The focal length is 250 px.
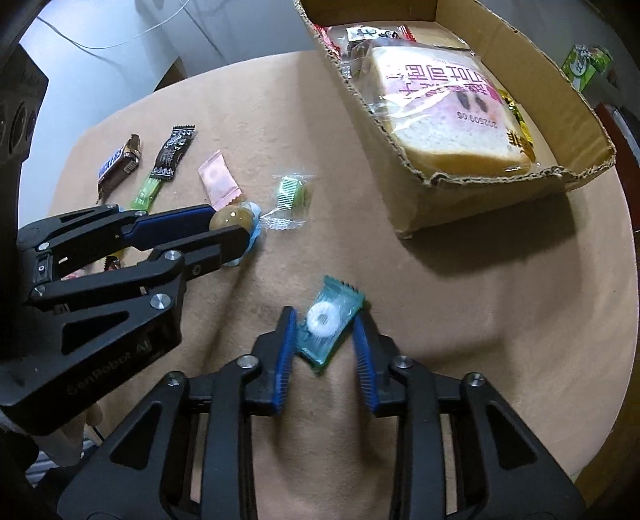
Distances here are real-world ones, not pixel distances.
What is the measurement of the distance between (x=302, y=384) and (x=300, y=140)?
14.9cm

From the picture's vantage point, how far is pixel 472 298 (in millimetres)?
115

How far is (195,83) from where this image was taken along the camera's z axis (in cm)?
19.3

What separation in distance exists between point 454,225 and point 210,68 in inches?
30.88

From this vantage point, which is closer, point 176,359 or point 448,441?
point 448,441

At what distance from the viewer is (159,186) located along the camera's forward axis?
0.16 metres

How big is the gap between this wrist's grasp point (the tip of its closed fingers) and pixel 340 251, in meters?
0.04

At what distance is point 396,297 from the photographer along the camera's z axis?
0.400ft

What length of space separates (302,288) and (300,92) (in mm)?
148

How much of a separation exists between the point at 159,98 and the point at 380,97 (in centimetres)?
26.1

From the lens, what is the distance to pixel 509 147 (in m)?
0.08

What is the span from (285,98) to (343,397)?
0.21 m

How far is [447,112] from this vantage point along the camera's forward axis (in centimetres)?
9.4

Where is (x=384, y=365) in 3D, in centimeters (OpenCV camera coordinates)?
(2.2, 3.9, 7.7)

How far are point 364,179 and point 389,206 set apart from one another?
0.03 meters

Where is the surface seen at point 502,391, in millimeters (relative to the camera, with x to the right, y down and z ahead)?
(106, 81, 98)

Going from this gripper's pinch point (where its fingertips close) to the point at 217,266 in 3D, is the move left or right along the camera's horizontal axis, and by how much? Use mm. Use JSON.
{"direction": "left", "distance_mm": 49}

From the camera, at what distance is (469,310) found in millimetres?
114

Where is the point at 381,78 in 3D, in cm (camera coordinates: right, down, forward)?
(3.3, -9.5, 10.7)

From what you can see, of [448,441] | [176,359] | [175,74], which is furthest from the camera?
[175,74]

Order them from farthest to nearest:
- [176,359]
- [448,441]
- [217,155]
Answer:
[217,155], [176,359], [448,441]

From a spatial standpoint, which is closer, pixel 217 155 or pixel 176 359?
pixel 176 359

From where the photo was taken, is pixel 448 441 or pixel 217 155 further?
pixel 217 155

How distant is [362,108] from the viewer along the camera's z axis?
0.08m

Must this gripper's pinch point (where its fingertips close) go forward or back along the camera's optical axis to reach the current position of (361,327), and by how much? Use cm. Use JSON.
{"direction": "back", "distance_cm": 2.6}

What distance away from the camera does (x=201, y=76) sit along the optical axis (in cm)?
19.5

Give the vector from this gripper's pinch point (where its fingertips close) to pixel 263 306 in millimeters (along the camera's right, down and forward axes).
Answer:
(-33, -7, 2)
